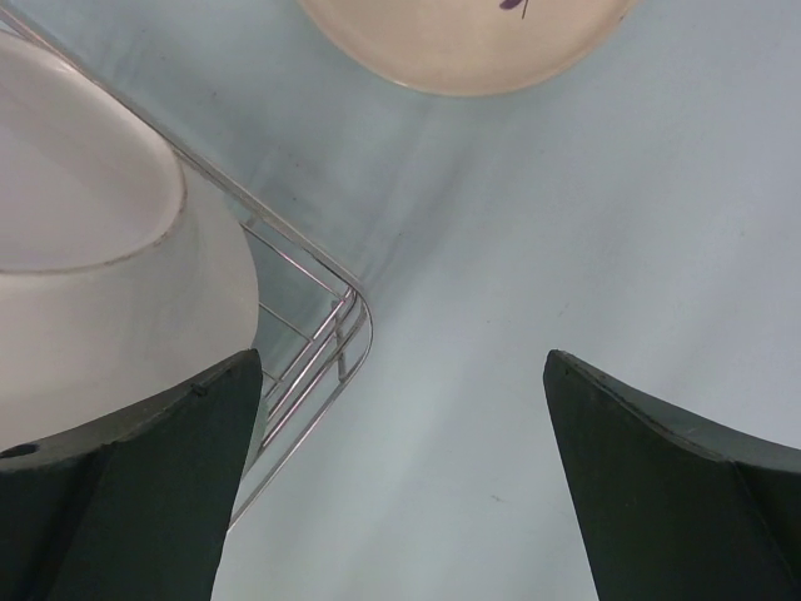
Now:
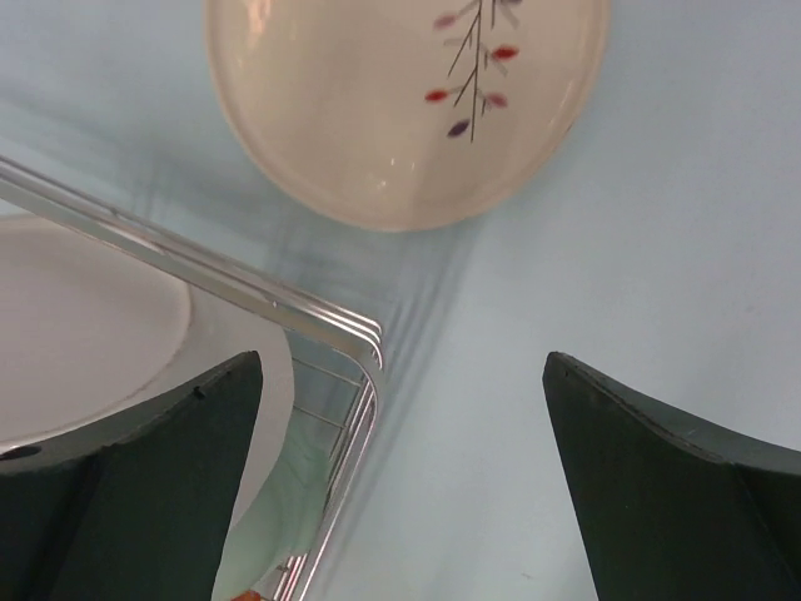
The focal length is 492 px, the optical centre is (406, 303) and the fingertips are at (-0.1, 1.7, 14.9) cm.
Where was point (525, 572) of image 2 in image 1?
[494, 495]
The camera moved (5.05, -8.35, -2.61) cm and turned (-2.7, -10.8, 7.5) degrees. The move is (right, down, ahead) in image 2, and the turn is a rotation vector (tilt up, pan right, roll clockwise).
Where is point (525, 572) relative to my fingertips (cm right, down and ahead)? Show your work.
Match in image 1: (494, 495)
Lens distortion: small
Without the rotation = (494, 495) rotated by (2.7, 10.8, -7.5) degrees = (616, 459)
Shift in y = 459 - 572 = -113 px
Pixels from centre = 459 - 303 = 156 px
Depth = (focal length * move down - pixels from centre * move ahead) / shift = (492 * (-8.35) - 156 * (-2.61)) / (-113) = (-4108.2 - (-407.16)) / (-113) = -3701.04 / (-113) = 32.8 cm
Right of the camera ~ 8.0 cm
Down from the camera ~ 18.2 cm
From the fingertips = (right, down, depth) - fingertips = (8.0, 18.2, 32.8) - (-0.1, 1.7, 14.9) = (8.1, 16.5, 17.9) cm
If I closed now, would that point be between the fingertips? no
